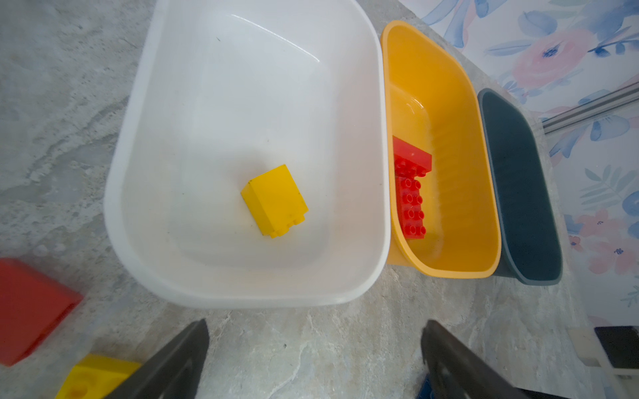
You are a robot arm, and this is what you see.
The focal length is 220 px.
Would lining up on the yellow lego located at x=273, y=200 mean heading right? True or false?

false

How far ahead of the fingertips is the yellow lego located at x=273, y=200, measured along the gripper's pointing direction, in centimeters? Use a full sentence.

Along where the gripper points, the separation between its tips and the yellow lego located at x=273, y=200 is 8.4 centimeters.

